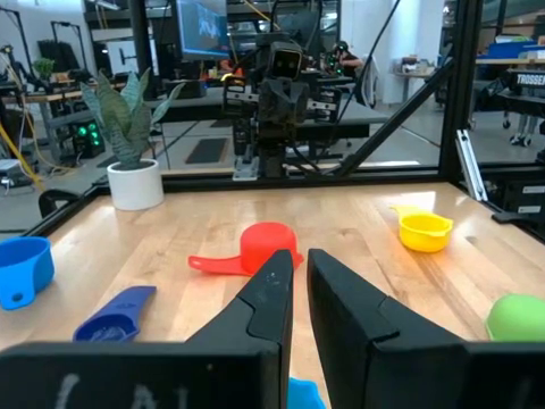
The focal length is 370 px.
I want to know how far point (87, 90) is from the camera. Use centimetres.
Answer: Roughly 61.6 centimetres from the viewpoint.
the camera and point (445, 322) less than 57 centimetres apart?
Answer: yes
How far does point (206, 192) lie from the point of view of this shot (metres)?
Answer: Roughly 0.753 metres.
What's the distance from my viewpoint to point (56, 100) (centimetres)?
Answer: Its depth is about 380.1 centimetres.
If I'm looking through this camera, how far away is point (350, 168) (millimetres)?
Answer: The depth is 755 millimetres.
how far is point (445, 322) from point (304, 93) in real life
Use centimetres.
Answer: Approximately 37.4 centimetres.
